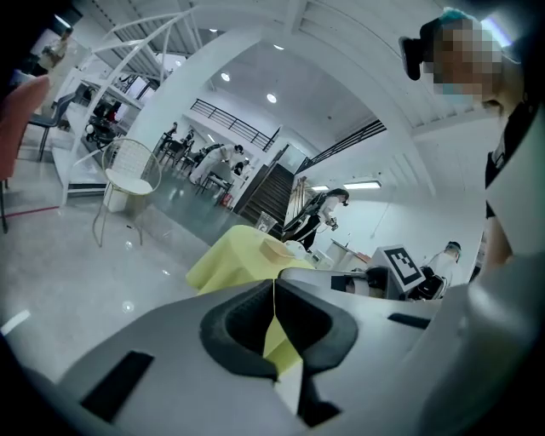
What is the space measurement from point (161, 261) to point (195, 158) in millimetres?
3739

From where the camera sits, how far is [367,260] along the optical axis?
1.83 meters

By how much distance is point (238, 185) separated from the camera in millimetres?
2888

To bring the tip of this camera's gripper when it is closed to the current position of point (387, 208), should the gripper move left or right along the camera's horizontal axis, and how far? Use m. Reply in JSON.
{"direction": "right", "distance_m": 2.502}

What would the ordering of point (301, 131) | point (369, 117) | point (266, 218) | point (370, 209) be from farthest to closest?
point (301, 131) → point (369, 117) → point (370, 209) → point (266, 218)

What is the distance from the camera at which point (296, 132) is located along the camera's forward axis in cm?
670.5

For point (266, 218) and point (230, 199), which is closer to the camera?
point (266, 218)

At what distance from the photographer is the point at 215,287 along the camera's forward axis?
0.34m

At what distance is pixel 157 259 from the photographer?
2.794 ft

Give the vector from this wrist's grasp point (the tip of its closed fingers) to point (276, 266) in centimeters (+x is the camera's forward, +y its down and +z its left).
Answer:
(33.9, 12.8, -0.5)

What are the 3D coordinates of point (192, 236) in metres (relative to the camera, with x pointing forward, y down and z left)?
(1.064, 0.177, 0.733)

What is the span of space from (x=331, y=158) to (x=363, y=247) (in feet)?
8.19

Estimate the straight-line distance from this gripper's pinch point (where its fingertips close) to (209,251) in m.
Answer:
0.45

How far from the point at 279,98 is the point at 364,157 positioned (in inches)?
216.54

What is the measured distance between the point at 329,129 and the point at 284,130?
2645 millimetres

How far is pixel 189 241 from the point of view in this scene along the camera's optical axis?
1.06 metres

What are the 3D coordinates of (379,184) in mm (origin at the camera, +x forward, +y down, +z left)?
(2169, -676, -2196)

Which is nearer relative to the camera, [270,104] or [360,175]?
[360,175]

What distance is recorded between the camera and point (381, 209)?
7.906 feet

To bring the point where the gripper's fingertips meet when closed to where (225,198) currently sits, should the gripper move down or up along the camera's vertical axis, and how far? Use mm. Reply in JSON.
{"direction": "up", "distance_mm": 466}

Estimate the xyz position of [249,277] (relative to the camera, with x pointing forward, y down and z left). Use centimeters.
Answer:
(31.6, 15.8, 6.0)

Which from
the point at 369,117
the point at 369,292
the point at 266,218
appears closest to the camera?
the point at 369,292

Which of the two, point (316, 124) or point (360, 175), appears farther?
point (316, 124)

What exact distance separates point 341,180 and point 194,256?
13.875 ft

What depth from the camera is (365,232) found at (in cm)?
251.7

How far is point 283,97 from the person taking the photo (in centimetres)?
480.3

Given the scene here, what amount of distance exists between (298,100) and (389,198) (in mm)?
5668
